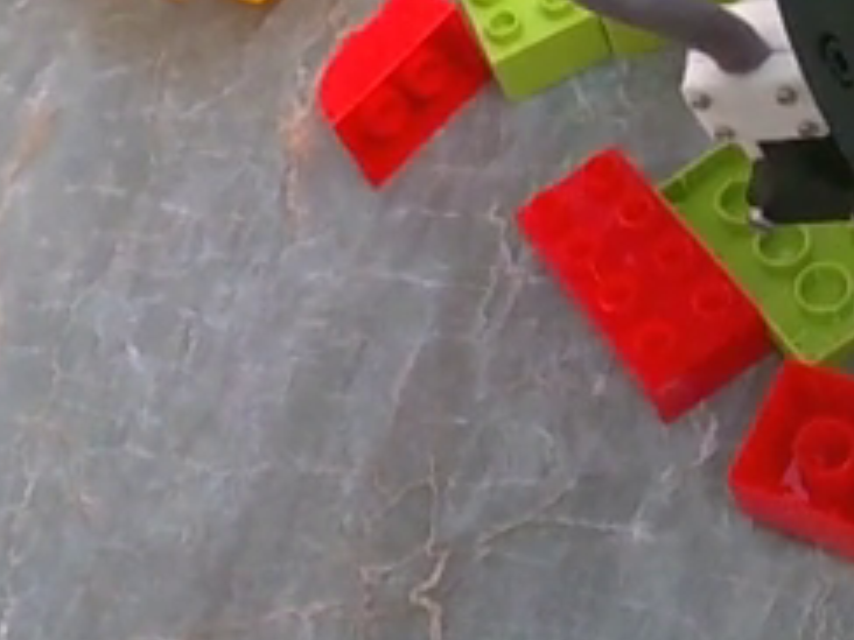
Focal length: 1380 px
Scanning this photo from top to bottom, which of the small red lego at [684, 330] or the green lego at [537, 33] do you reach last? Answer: the small red lego
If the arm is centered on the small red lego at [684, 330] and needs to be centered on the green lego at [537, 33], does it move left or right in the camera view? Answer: left
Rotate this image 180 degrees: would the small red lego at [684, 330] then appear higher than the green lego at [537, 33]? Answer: yes
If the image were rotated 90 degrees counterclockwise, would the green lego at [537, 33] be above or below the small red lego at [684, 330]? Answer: below
